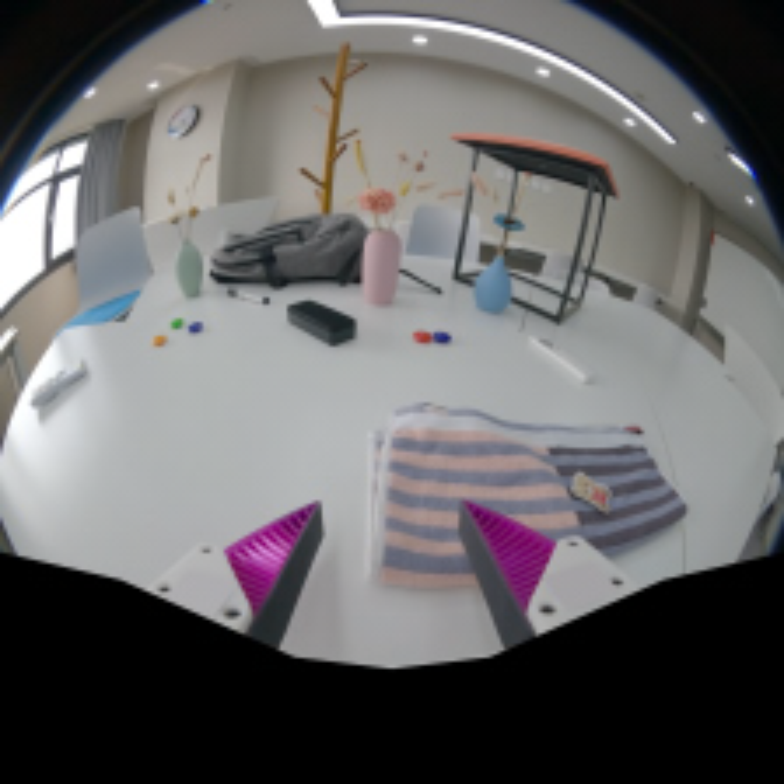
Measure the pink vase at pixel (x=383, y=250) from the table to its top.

approx. 0.147 m

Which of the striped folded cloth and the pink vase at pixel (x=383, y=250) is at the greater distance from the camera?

the pink vase

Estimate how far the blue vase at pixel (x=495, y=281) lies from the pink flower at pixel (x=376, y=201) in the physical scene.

approx. 0.307 m

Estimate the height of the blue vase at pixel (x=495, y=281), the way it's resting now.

approx. 0.105 m

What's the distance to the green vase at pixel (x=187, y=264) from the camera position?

approx. 0.558 m

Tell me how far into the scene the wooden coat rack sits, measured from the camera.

approx. 0.918 m

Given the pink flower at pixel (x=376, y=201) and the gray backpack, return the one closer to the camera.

the pink flower

